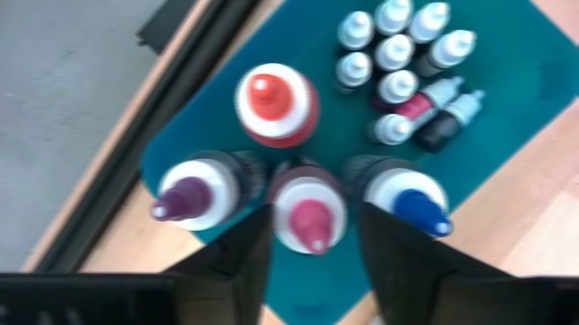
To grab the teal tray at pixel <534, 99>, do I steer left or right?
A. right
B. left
A.
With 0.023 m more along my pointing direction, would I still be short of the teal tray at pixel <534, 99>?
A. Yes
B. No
A.
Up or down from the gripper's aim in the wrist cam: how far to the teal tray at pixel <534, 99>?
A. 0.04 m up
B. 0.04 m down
A.
